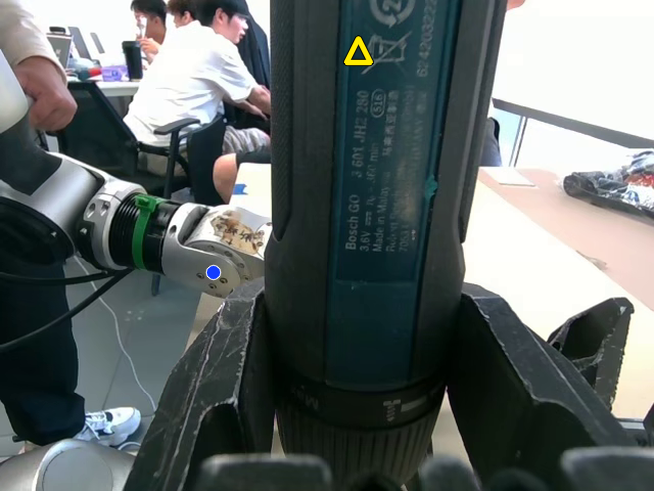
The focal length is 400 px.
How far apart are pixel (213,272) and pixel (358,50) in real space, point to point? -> ~0.238 metres
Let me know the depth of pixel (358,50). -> ~0.055 metres
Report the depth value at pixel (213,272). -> ~0.274 metres
